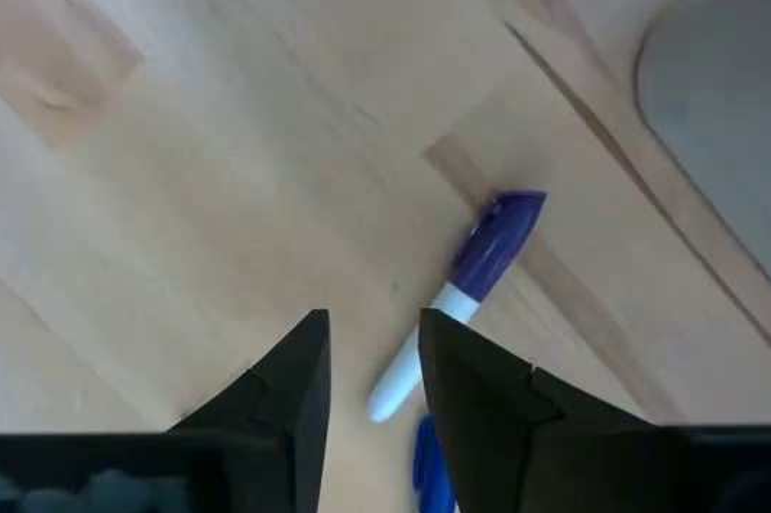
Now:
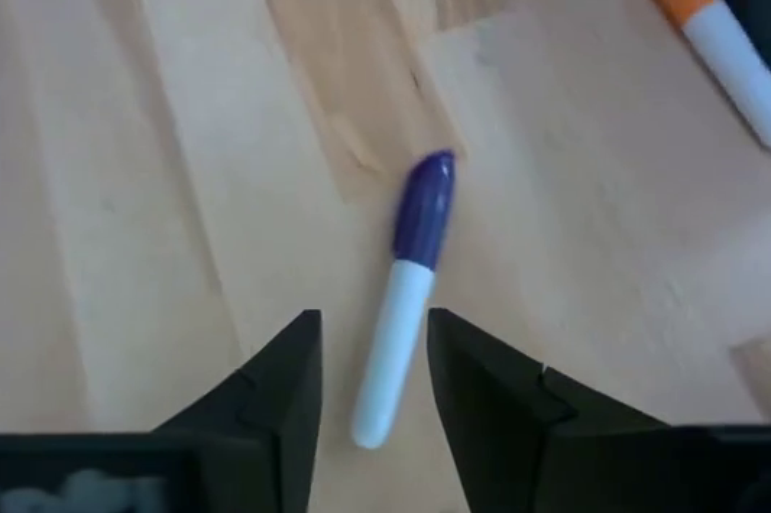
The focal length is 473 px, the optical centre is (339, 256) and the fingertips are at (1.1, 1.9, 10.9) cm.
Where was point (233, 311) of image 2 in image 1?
[24, 297]
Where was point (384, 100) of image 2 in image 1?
[43, 28]
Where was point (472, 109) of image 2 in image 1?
[130, 4]
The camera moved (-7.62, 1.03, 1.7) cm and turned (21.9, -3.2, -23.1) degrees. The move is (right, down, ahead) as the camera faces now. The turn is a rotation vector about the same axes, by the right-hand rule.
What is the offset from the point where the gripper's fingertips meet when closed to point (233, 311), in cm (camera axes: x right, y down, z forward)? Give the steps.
Match in image 1: (24, 297)
Lens distortion: small
Without the rotation = (24, 297) rotated by (-21.9, 3.2, 23.1) degrees = (17, 352)
Disparity in x = 17 − 233 = -216 px
Pixels from centre = 17 − 339 = -322 px
Depth = (focal length × move right − pixels from centre × move ahead) ÷ disparity = (473 × (-7.62) − (-322) × 1.7) ÷ (-216) = (-3604.26 − (-547.4)) ÷ (-216) = -3056.86 ÷ (-216) = 14.2 cm
Right of the camera = (x − centre x) × depth ÷ focal length = (233 − 339) × 14.2 ÷ 473 = -3.2 cm
Down from the camera = (y − centre y) × depth ÷ focal length = (311 − 256) × 14.2 ÷ 473 = 1.7 cm
From the fingertips = (right, down, depth) − fingertips = (-3.2, 1.7, 14.2) − (1.1, 1.9, 10.9) = (-4.3, -0.2, 3.3) cm
Is that point where the fingertips would close? no
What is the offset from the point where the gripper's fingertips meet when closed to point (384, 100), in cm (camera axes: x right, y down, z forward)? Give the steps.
Match in image 1: (43, 28)
Lens distortion: small
Without the rotation = (43, 28) rotated by (-21.9, 3.2, 23.1) degrees = (175, 148)
Disparity in x = 175 − 384 = -209 px
Pixels from centre = 175 − 339 = -164 px
Depth = (focal length × move right − pixels from centre × move ahead) ÷ disparity = (473 × (-7.62) − (-164) × 1.7) ÷ (-209) = (-3604.26 − (-278.8)) ÷ (-209) = -3325.46 ÷ (-209) = 15.9 cm
Right of the camera = (x − centre x) × depth ÷ focal length = (384 − 339) × 15.9 ÷ 473 = 1.5 cm
Down from the camera = (y − centre y) × depth ÷ focal length = (100 − 256) × 15.9 ÷ 473 = -5.2 cm
From the fingertips = (right, down, depth) − fingertips = (1.5, -5.2, 15.9) − (1.1, 1.9, 10.9) = (0.4, -7.1, 5.0) cm
Is that point where the fingertips would close? no
